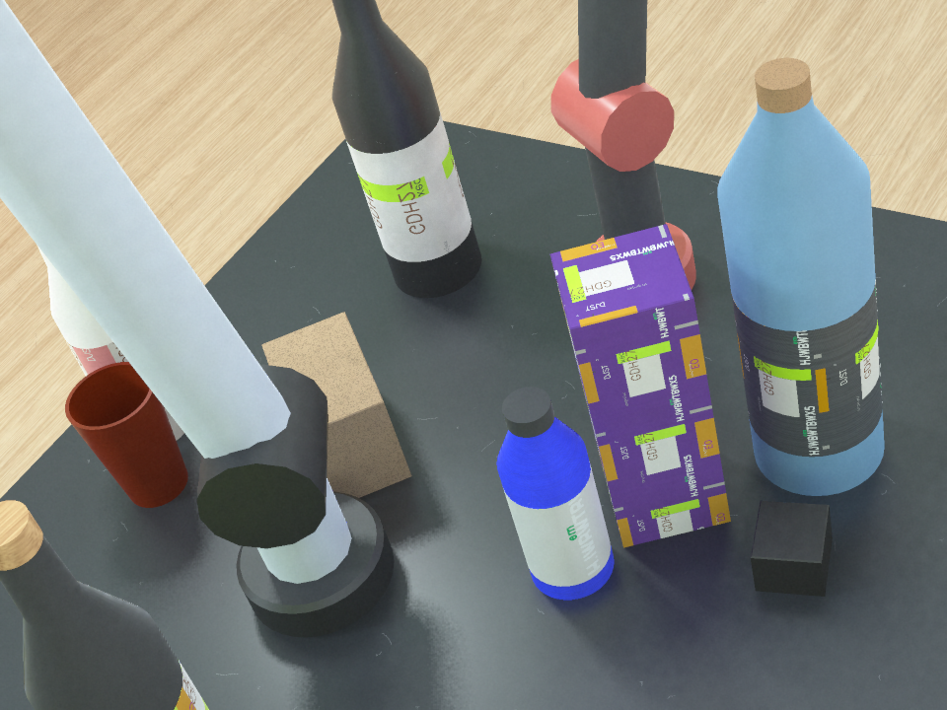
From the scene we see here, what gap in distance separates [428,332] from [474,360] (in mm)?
56

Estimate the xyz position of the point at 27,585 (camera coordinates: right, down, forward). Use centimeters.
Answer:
(-21.9, 11.3, 74.7)

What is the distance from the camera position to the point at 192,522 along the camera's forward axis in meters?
1.13

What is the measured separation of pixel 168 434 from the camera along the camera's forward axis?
1.12 metres

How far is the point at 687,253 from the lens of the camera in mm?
1170

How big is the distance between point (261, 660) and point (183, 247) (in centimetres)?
152.5

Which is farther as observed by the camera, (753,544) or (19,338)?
(19,338)

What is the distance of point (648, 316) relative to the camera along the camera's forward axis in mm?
885

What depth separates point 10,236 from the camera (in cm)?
259.8

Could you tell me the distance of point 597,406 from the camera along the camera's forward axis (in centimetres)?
93.0

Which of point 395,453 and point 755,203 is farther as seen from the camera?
point 395,453

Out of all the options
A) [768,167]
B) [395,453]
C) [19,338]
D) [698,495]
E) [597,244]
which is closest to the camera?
[768,167]

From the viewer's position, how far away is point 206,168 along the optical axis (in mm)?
2613

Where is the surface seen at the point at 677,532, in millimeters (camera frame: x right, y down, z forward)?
(137, 119, 1020)

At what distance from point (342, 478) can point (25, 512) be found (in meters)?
0.38

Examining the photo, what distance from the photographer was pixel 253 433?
0.93 m

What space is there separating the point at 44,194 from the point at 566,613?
1.419 feet
